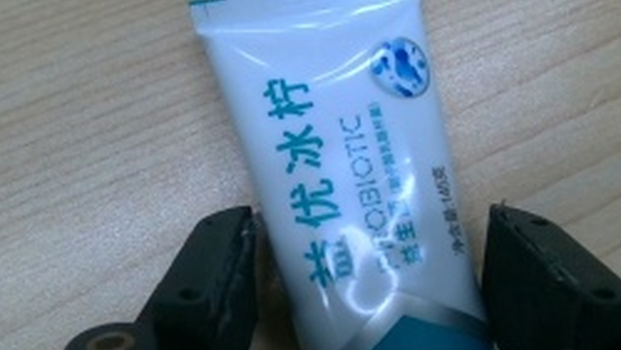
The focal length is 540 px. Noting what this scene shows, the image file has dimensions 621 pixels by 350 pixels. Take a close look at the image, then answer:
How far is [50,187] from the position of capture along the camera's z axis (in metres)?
0.111

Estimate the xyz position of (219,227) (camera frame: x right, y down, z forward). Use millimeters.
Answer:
(-14, 8, 85)

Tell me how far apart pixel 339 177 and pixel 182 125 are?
1.47 inches

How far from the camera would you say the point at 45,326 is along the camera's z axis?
10.7 centimetres

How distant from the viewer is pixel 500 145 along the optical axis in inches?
4.45

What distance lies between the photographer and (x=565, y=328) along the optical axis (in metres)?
0.067

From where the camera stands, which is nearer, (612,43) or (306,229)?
(306,229)

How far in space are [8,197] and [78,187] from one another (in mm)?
14

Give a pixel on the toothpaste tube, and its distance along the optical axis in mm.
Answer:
(371, 246), 93 mm

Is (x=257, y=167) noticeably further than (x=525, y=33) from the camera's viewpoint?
No

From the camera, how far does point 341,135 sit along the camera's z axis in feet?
0.321

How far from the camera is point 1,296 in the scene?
108 mm

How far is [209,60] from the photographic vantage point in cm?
10.6

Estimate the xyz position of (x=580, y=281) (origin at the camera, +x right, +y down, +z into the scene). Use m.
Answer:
(0.034, 0.014, 0.067)

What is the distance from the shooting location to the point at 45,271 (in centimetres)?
10.8
